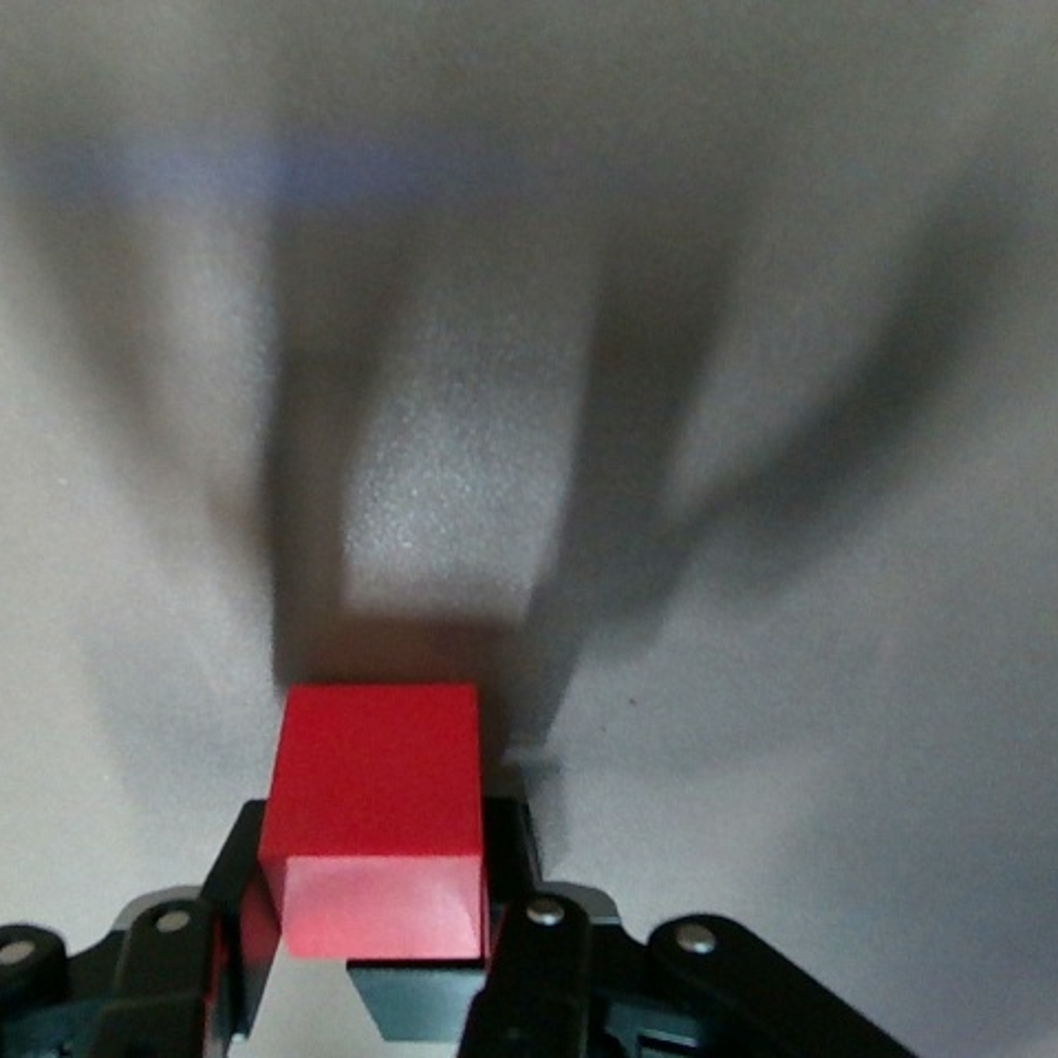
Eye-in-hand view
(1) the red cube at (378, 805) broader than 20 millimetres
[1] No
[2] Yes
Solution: [2] Yes
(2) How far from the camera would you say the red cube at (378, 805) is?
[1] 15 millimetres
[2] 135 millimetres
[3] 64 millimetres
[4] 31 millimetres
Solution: [2] 135 millimetres
